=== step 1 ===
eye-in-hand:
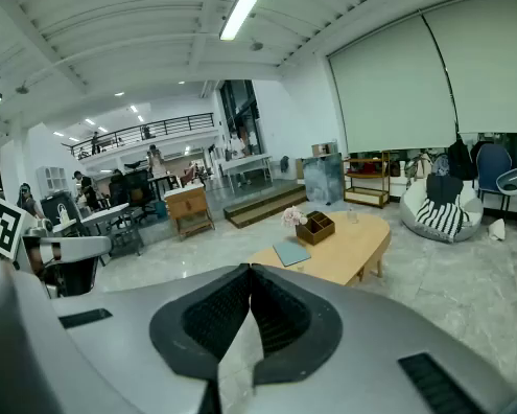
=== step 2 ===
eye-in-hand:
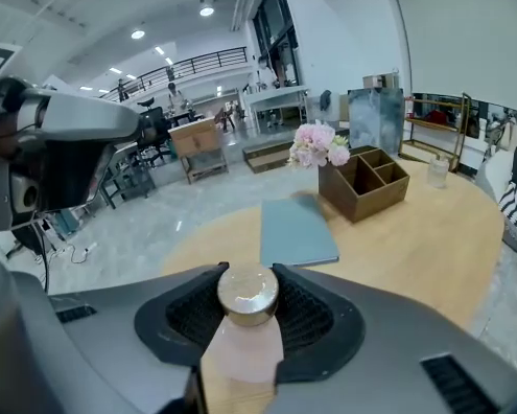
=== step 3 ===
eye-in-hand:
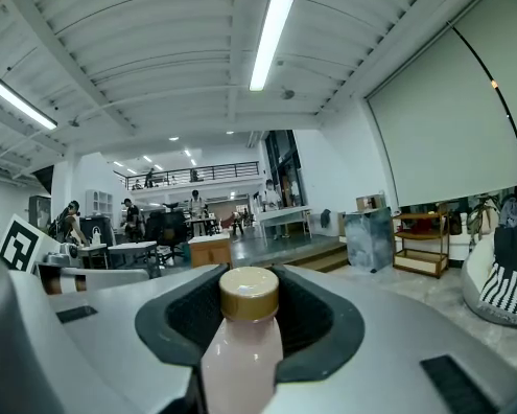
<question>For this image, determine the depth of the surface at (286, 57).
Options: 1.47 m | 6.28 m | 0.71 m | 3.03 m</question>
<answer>1.47 m</answer>
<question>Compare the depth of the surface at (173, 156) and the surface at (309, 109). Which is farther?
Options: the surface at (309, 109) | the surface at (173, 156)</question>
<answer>the surface at (173, 156)</answer>
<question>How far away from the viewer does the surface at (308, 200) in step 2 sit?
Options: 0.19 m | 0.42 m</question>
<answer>0.42 m</answer>
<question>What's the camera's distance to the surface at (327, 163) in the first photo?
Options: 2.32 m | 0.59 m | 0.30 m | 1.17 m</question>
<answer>2.32 m</answer>
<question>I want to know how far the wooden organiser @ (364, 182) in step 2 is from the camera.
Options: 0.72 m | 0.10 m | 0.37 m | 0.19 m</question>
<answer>0.37 m</answer>
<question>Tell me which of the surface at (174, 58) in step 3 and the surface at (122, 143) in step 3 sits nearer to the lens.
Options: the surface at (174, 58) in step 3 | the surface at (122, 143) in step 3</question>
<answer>the surface at (174, 58) in step 3</answer>
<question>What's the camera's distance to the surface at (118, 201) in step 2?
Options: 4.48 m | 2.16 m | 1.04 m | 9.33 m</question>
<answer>2.16 m</answer>
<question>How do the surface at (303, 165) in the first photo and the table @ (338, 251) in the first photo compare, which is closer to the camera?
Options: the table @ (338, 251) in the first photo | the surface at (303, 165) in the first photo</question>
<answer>the table @ (338, 251) in the first photo</answer>
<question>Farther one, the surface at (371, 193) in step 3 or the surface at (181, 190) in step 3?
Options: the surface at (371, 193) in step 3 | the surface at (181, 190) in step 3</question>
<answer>the surface at (181, 190) in step 3</answer>
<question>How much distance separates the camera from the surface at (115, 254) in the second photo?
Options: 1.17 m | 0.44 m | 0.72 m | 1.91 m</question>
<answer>1.17 m</answer>
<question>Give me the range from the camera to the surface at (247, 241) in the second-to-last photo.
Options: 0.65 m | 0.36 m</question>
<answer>0.36 m</answer>
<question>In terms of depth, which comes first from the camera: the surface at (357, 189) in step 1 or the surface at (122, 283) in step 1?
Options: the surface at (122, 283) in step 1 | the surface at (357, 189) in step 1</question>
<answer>the surface at (122, 283) in step 1</answer>
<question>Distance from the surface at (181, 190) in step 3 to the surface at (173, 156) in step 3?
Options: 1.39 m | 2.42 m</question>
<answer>1.39 m</answer>
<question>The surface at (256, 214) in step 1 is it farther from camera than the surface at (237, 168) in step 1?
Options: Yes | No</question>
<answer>No</answer>
